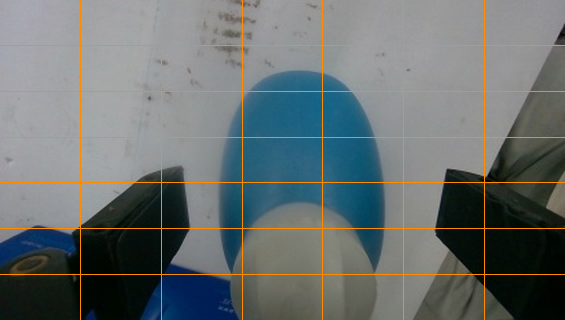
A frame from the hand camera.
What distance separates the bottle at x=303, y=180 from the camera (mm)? 76 millimetres or so.
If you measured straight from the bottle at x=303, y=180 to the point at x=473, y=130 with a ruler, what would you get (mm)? 220 millimetres or so.
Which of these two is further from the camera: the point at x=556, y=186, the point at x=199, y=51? The point at x=556, y=186 sits farther back.
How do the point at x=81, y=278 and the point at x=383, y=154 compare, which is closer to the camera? The point at x=81, y=278 is in front.
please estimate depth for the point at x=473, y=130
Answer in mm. It's 233 millimetres away.
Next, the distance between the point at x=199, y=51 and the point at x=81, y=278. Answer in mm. I get 202 millimetres.
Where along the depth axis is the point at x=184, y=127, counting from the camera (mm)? It's 244 millimetres away.
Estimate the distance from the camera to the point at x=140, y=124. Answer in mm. That's 245 millimetres.
